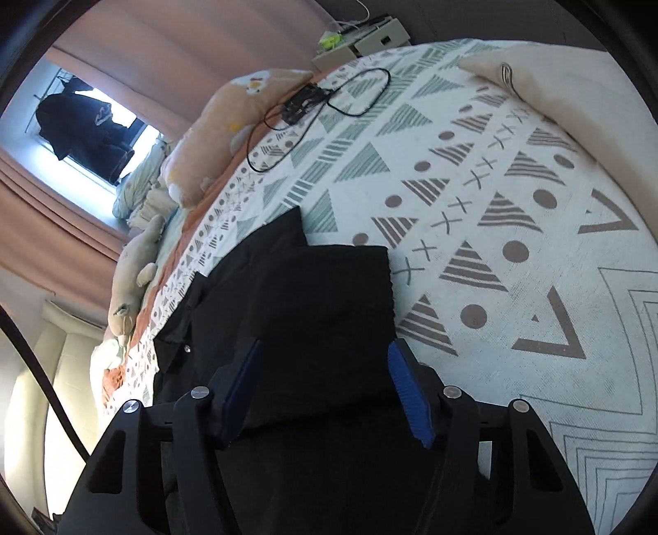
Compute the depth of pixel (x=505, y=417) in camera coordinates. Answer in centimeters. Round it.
6

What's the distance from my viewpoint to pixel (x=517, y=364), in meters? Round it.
0.10

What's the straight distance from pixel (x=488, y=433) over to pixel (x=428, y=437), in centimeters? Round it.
2

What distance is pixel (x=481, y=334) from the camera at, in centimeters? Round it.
13

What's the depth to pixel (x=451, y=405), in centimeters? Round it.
7

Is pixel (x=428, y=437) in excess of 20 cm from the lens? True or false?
false

